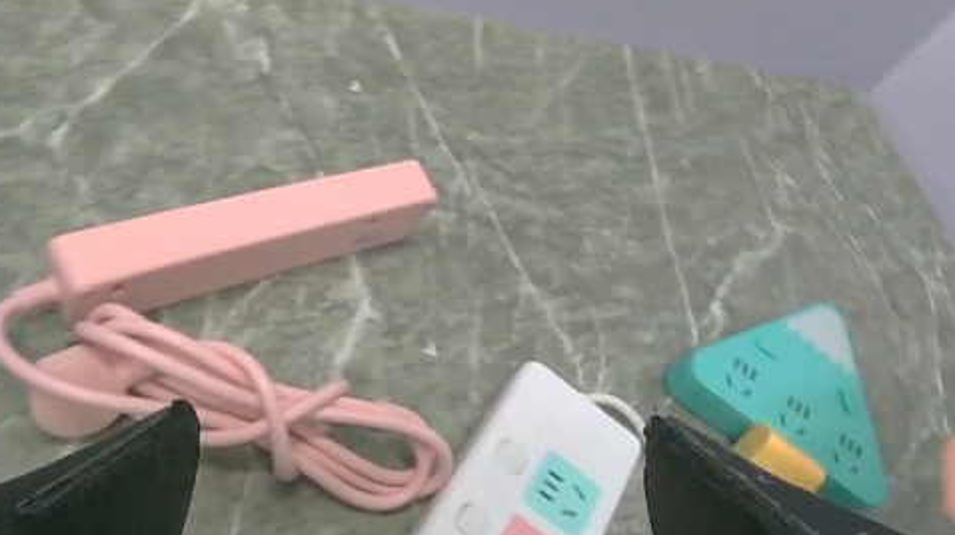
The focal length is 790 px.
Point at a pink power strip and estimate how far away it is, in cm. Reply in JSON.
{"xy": [146, 262], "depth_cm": 34.1}
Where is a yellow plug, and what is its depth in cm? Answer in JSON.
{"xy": [760, 442], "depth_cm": 44.8}
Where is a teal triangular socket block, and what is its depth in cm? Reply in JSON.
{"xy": [786, 372], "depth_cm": 48.7}
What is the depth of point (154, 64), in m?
0.453
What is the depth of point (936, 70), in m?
0.795
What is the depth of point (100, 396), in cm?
30.8
